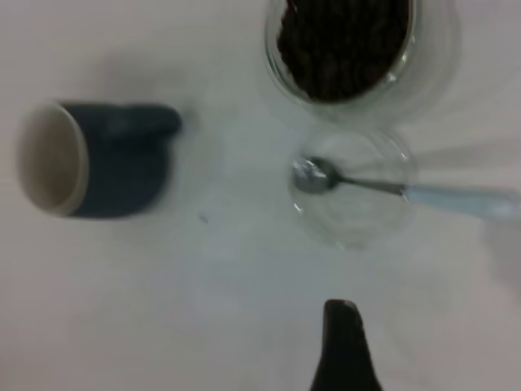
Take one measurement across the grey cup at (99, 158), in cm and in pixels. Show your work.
Physical span ≈ 8.6 cm
Edges: (98, 218), (100, 104)
Span in pixels = √((100 − 98)² + (218 − 104)²) = 114 px
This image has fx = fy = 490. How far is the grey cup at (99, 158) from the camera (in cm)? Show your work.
Depth = focal length × physical span ÷ span in pixels = 490 × 8.6 ÷ 114 = 37.0 cm
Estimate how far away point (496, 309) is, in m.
0.296
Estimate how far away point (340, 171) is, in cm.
34.3
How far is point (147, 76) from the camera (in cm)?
42.8
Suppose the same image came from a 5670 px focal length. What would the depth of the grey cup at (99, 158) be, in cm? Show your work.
Depth = focal length × physical span ÷ span in pixels = 5670 × 8.6 ÷ 114 = 427.7 cm
